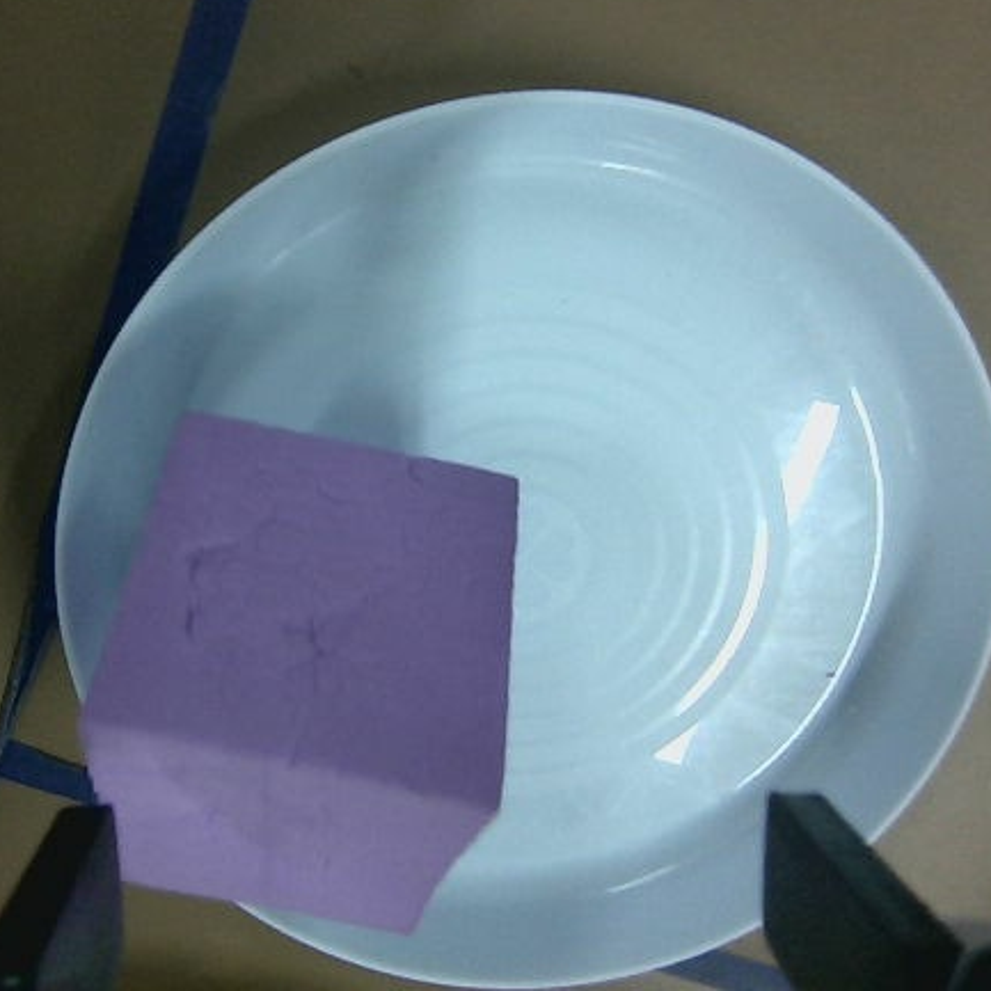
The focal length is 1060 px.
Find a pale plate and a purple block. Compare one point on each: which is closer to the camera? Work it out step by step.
Pale plate: at (616, 303), depth ≈ 22.2 cm
Purple block: at (296, 715), depth ≈ 15.5 cm
Compare the depths: 15.5 < 22.2
Closer to the camera: purple block
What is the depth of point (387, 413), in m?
0.228
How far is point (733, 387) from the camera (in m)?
0.227
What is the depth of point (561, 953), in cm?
24.8
